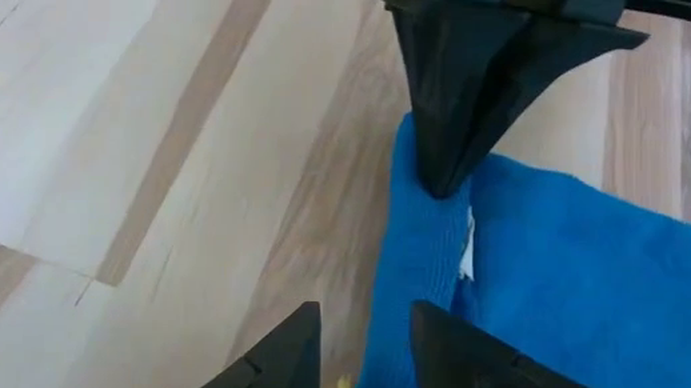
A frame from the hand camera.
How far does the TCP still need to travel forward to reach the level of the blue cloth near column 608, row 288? 0.069 m
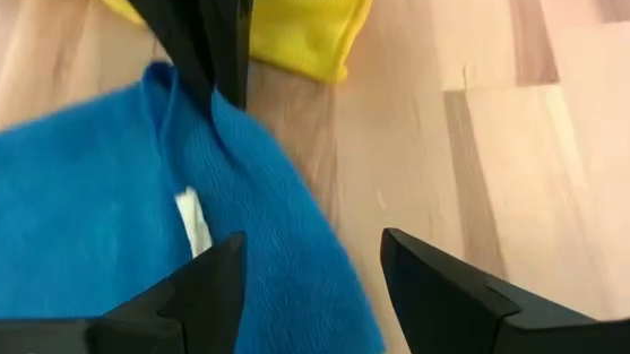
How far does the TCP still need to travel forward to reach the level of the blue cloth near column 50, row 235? 0.046 m
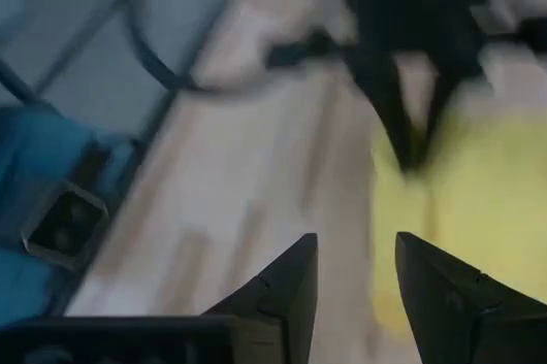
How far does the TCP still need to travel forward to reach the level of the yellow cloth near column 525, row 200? 0.113 m
